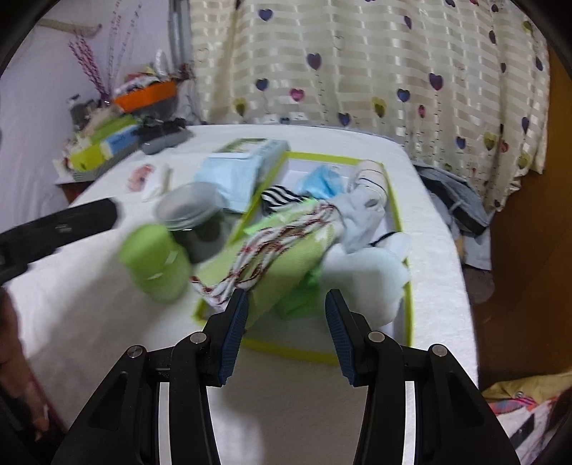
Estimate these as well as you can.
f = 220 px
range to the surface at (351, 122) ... 62.2 cm
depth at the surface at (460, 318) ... 15.0 cm
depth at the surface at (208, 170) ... 24.1 cm
